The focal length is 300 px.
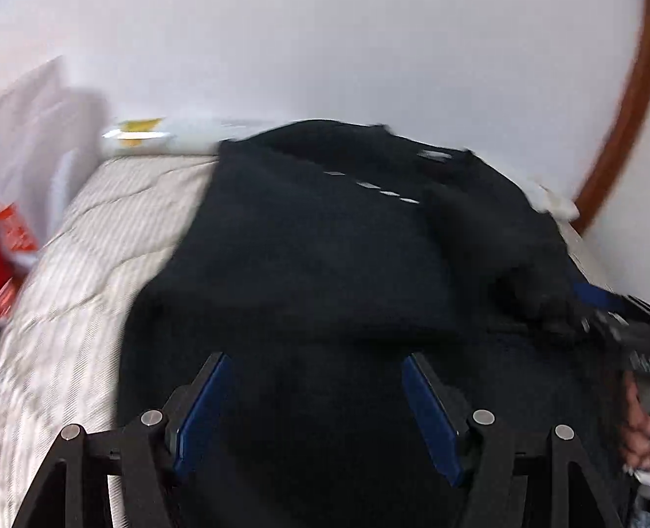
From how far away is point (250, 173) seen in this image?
27.9cm

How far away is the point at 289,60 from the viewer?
1.043 feet

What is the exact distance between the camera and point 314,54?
317mm

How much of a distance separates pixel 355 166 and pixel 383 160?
42 mm

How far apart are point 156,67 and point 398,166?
346 mm

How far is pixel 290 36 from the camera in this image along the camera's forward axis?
29.4cm

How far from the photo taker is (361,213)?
0.29 meters

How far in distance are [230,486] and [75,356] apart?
0.14m

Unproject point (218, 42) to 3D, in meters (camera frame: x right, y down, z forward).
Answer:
(-0.129, -0.277, 0.282)

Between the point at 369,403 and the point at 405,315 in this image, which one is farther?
the point at 405,315

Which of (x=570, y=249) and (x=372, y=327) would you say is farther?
(x=570, y=249)

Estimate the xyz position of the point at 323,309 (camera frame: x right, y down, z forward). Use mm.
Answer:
(-1, 31, 205)

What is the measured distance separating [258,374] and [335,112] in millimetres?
353

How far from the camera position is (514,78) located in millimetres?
348

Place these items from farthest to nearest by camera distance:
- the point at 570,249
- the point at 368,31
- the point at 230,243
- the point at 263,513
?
the point at 570,249, the point at 368,31, the point at 230,243, the point at 263,513

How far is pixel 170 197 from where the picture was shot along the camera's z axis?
10.88 inches

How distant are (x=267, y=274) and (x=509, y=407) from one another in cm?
20.6

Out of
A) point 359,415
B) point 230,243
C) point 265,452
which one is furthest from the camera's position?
point 230,243

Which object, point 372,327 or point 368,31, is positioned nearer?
point 372,327

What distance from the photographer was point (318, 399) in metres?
0.16

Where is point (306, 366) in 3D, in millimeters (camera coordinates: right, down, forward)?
(-11, 61, 173)

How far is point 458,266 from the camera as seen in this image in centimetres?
25.9

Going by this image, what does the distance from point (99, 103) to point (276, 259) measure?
1.188 ft
